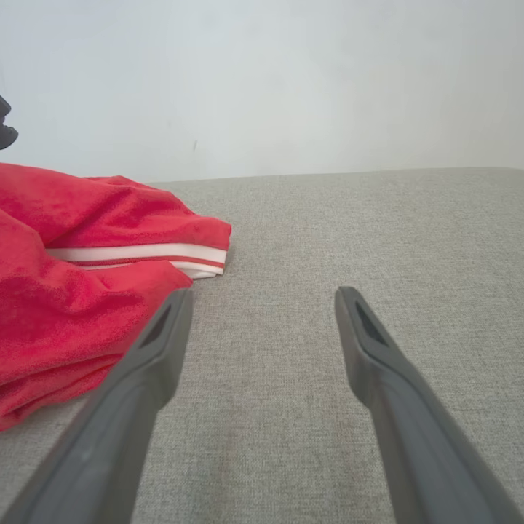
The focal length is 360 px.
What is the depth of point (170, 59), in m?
0.49
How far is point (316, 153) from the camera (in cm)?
56.4
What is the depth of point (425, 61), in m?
0.49
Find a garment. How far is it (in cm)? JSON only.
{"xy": [22, 264], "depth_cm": 15.2}
